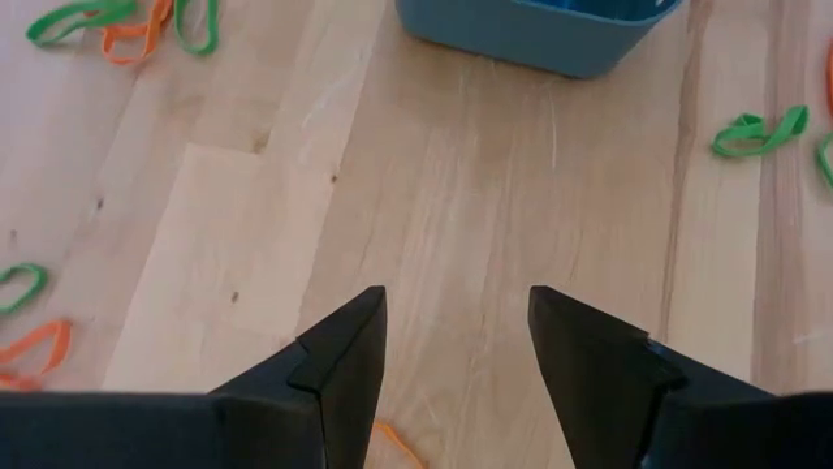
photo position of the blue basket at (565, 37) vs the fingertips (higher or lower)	higher
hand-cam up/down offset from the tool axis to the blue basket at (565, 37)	up 79 mm
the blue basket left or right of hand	right
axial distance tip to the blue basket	138 mm
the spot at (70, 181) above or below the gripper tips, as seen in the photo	above
